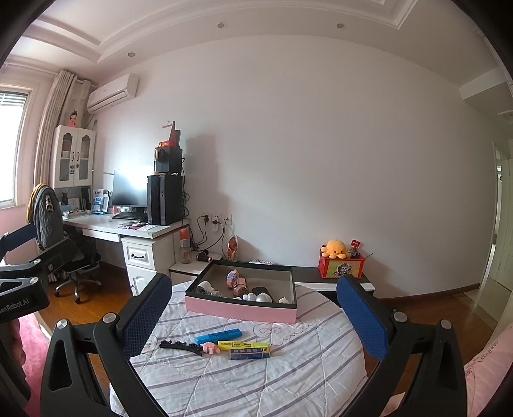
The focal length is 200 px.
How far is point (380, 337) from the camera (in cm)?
5.8
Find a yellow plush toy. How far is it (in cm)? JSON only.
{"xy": [335, 248], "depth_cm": 129.0}
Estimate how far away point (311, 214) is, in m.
1.48
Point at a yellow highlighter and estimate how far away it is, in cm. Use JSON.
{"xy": [223, 345], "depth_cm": 33.6}
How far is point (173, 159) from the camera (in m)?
1.35
